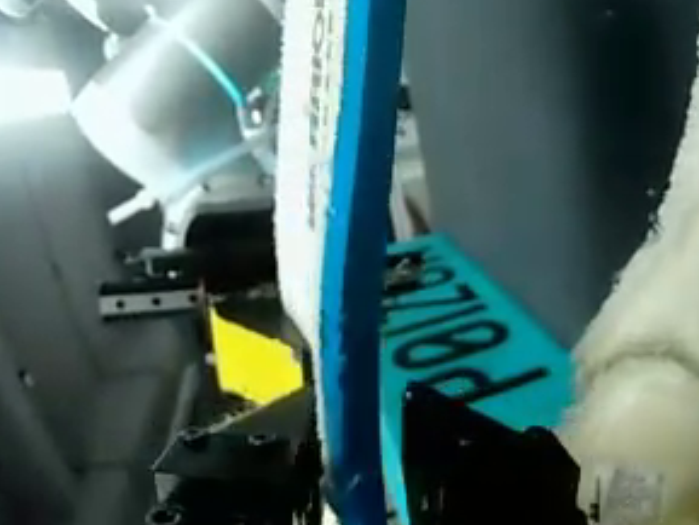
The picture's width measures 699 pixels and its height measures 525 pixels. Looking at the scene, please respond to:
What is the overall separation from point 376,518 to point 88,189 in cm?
557.3

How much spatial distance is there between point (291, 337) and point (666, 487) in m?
0.133

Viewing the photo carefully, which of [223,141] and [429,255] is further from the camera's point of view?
[429,255]

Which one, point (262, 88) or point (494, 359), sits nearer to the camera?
point (262, 88)

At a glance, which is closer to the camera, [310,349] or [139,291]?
[310,349]

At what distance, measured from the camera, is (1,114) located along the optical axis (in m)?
2.165

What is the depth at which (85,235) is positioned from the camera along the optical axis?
4702mm

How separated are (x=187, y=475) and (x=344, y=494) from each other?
29 mm

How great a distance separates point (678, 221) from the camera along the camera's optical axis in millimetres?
130

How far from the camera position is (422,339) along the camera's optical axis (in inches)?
17.67

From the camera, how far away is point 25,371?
3.196m

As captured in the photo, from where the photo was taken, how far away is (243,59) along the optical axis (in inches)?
12.89

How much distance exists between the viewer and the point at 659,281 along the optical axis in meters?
0.132

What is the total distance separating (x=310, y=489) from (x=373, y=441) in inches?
0.86

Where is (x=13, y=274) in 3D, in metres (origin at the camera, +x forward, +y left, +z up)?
(3.291, 2.557, -0.154)

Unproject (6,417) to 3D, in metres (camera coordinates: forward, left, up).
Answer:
(2.753, 2.292, -1.092)

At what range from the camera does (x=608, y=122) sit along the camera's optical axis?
0.243 m
